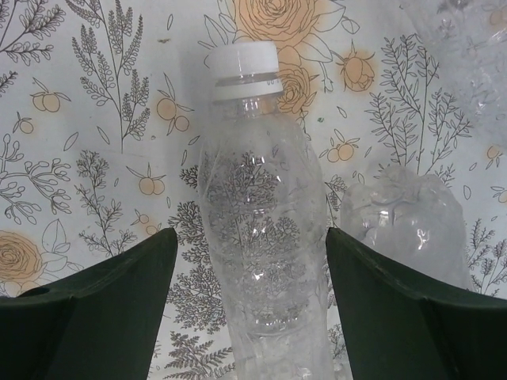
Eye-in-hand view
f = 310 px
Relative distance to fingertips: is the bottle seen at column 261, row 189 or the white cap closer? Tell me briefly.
The nearer one: the bottle.
